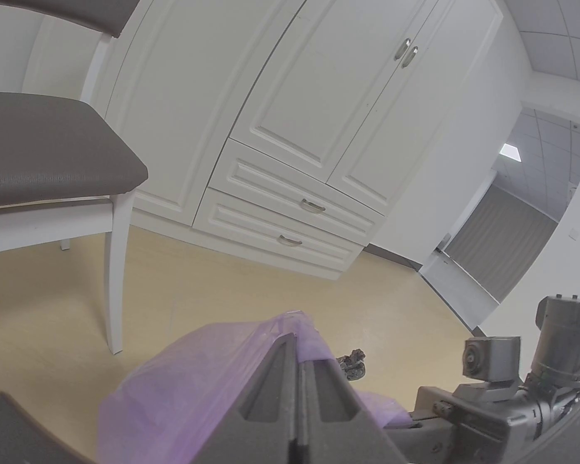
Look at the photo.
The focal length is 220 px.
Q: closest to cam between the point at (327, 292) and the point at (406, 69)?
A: The point at (406, 69).
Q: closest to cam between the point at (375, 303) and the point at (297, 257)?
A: The point at (297, 257).
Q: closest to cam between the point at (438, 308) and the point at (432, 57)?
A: The point at (432, 57).
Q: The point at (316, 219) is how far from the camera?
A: About 903 millimeters.
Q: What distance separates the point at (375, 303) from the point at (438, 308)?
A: About 1004 millimeters.
